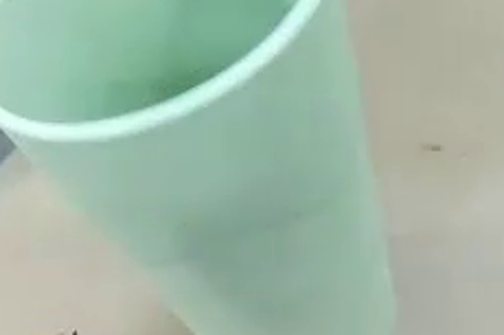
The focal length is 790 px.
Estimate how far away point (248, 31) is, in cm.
22.6
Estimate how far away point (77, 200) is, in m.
0.17
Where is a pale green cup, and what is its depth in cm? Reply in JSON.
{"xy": [163, 62], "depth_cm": 23.1}
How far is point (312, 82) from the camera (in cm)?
16.3
